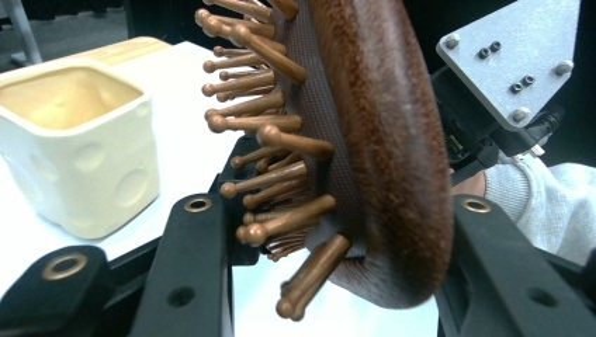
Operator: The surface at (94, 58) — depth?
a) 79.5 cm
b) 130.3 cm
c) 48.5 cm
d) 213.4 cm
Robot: c
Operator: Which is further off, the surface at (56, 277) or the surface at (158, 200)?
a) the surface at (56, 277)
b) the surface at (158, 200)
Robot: b
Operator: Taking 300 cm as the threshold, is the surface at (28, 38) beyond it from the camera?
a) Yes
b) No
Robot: b
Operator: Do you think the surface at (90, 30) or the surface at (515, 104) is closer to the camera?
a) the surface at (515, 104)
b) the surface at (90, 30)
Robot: a
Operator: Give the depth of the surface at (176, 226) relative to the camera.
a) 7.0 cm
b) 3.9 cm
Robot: a
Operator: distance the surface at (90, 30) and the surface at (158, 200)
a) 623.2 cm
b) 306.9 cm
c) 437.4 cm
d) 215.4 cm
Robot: d
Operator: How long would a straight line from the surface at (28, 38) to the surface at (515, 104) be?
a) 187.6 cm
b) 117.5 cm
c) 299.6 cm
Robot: a
